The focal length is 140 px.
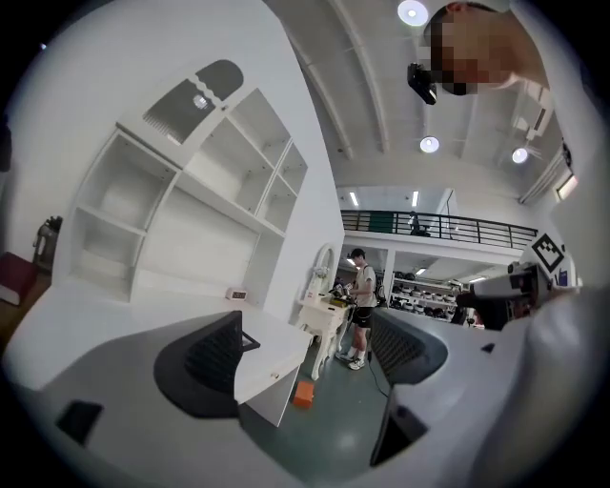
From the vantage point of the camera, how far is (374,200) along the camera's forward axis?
5289 mm

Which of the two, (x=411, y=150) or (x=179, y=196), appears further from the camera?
(x=411, y=150)

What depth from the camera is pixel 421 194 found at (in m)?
4.43

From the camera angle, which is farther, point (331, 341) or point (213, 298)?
point (331, 341)

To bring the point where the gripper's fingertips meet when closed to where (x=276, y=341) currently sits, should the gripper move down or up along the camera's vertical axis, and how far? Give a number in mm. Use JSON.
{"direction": "down", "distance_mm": 366}

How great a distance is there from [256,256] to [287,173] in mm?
738

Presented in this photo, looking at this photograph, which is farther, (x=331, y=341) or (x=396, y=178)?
(x=396, y=178)

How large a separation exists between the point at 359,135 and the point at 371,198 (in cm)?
240.7

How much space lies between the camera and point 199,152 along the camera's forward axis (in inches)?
23.31

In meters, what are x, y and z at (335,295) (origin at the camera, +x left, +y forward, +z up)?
(-0.428, 2.033, -0.807)

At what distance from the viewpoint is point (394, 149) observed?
420.7 cm

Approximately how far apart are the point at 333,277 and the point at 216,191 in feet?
7.41

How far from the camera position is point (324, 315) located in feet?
4.56

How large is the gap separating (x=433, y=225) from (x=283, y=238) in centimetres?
486.0

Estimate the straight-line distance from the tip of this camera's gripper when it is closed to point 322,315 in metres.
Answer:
1.48

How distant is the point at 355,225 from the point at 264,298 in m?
4.25

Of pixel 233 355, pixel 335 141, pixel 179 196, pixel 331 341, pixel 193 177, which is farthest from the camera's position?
pixel 335 141

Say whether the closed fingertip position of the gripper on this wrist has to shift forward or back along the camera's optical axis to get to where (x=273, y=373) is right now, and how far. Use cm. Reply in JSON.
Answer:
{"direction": "forward", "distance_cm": 24.9}

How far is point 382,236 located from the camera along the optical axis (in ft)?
13.26

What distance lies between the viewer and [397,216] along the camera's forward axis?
4163mm

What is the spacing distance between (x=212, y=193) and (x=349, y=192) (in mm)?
5800

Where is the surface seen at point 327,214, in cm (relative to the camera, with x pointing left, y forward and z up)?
(-30.0, 208.8, 39.6)

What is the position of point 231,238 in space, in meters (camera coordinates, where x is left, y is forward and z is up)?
(0.509, 0.897, 0.020)

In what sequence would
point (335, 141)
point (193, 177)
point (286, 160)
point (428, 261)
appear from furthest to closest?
point (335, 141) > point (428, 261) > point (286, 160) > point (193, 177)

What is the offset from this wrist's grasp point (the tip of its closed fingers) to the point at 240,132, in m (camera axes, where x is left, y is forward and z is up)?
(0.322, 0.438, 0.568)

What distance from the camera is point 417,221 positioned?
3.83m

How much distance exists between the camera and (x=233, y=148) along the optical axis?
0.66 metres
